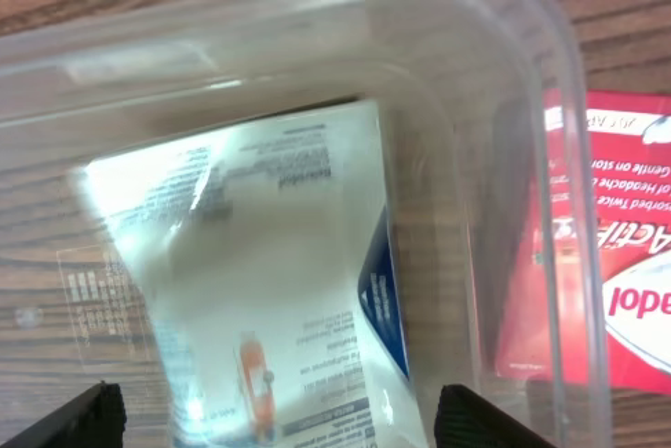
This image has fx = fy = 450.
For the TCP to aim directly at the white packet, the required in-plane correction is 0.9 centimeters to the left and 3.0 centimeters up.
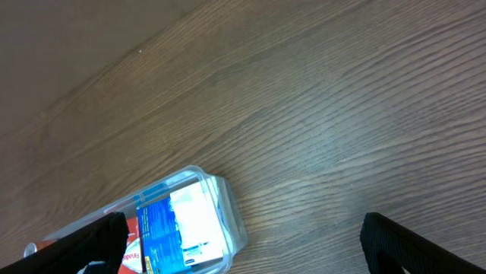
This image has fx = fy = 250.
For the TCP to aim directly at the red packet, the required in-plane correction is 17.6 centimeters to the left and 27.3 centimeters down.
